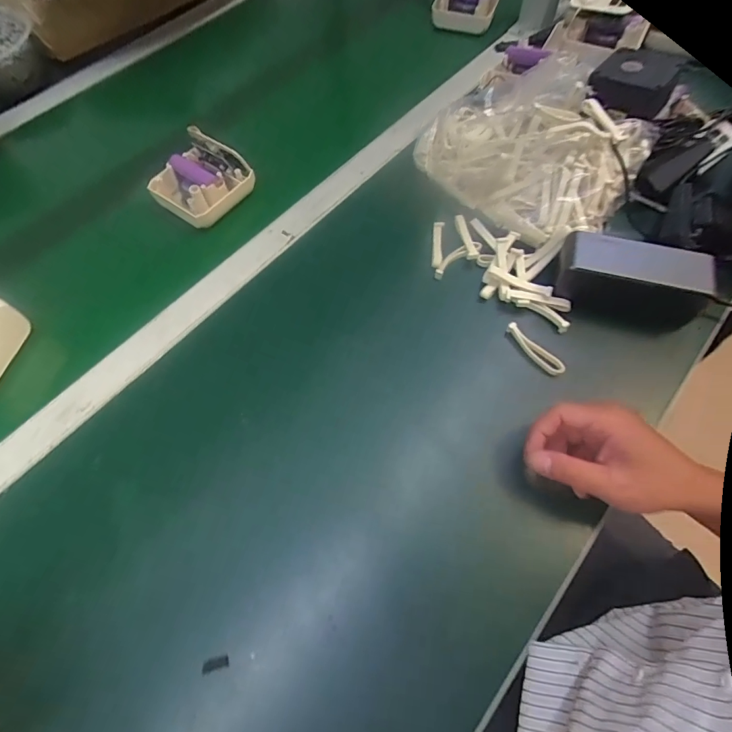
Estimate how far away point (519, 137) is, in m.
0.444
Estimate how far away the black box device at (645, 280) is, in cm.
42.3
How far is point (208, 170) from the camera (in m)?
0.473
